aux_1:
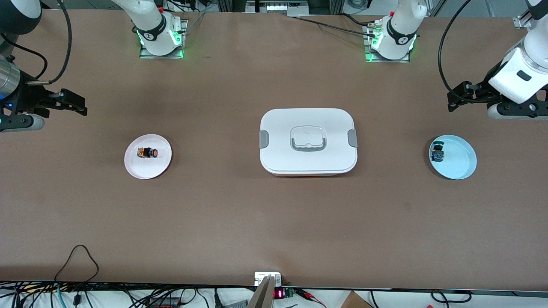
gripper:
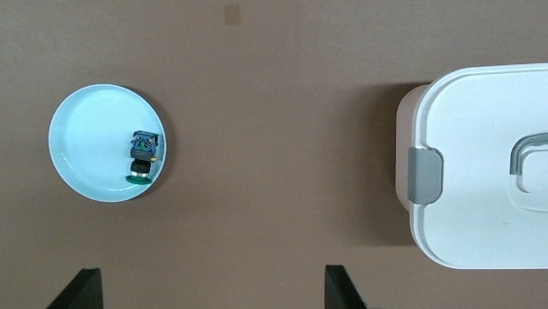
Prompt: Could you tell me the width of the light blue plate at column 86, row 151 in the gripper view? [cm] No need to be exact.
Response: About 19 cm

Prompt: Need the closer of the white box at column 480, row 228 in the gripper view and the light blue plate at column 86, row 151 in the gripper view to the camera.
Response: The white box

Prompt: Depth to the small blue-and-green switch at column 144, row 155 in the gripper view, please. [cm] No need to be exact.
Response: About 57 cm

